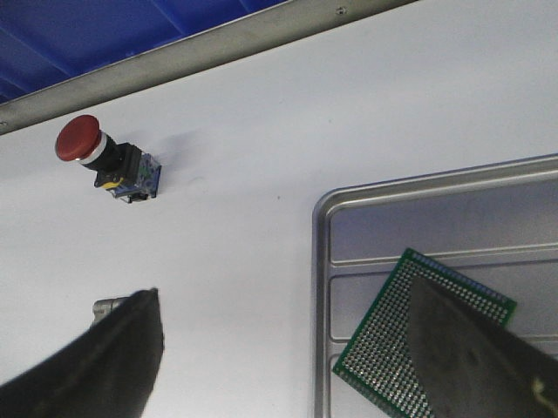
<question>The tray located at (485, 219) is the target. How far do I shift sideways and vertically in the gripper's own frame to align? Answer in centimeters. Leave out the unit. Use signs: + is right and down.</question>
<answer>(+11.1, +2.4)</answer>
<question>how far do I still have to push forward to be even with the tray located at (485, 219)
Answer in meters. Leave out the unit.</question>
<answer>0.122</answer>
